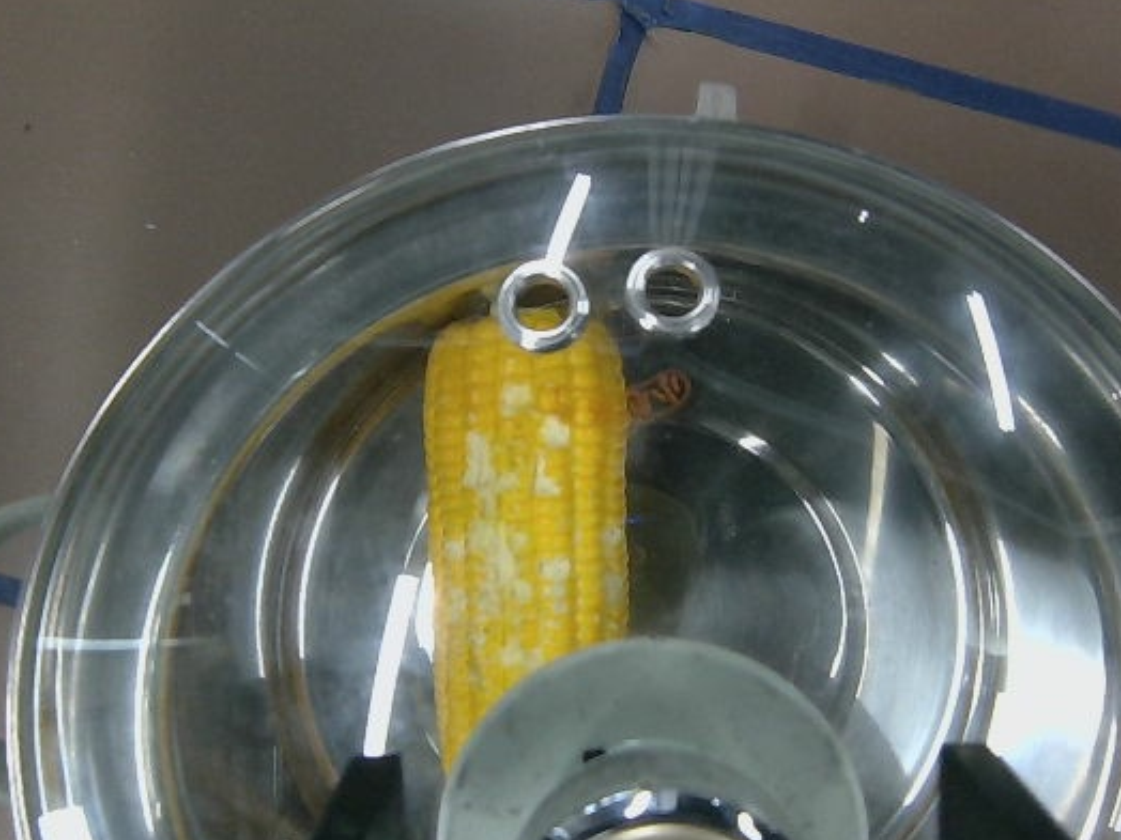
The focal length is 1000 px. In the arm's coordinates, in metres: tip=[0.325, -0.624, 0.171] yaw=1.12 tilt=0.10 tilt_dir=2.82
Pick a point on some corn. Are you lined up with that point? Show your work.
Corn: at (525, 426)
Going straight down, the gripper lands at: (665, 778)
Error right in the picture: about -0.027 m
Error up in the picture: about 0.057 m
Picture right, in the arm's axes = (cos(yaw), sin(yaw)) = (cos(1.12), sin(1.12)) = (0.436, 0.900)
Picture up, in the arm's axes = (-sin(yaw), cos(yaw)) = (-0.900, 0.436)
Move = error right * picture right + error up * picture up = -0.027 * (0.436, 0.900) + 0.057 * (-0.900, 0.436) = (-0.063, 0.001) m
Target = tip + move = (0.325, -0.624) + (-0.063, 0.001) = (0.262, -0.623) m
Length of the move = sqrt((-0.063)^2 + 0.001^2) = 0.063 m
Lined up (within 0.02 m)? 0.063 >= 0.02, so no
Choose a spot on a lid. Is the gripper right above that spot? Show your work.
Lid: at (923, 486)
Going straight down, the gripper lands at: (665, 778)
Error right in the picture: about 0.074 m
Error up in the picture: about 0.038 m
Picture right, in the arm's axes = (cos(yaw), sin(yaw)) = (cos(1.12), sin(1.12)) = (0.436, 0.900)
Picture up, in the arm's axes = (-sin(yaw), cos(yaw)) = (-0.900, 0.436)
Move = error right * picture right + error up * picture up = 0.074 * (0.436, 0.900) + 0.038 * (-0.900, 0.436) = (-0.002, 0.083) m
Target = tip + move = (0.325, -0.624) + (-0.002, 0.083) = (0.323, -0.541) m
Length of the move = sqrt((-0.002)^2 + 0.083^2) = 0.083 m
Lined up (within 0.02 m)? 0.083 >= 0.02, so no
